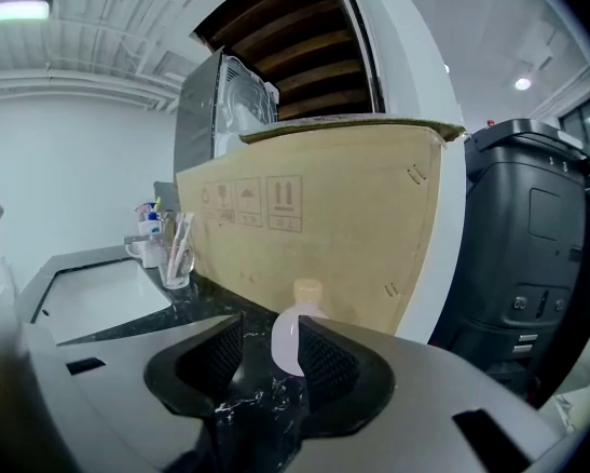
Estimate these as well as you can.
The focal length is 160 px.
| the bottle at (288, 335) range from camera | 18.0 cm |
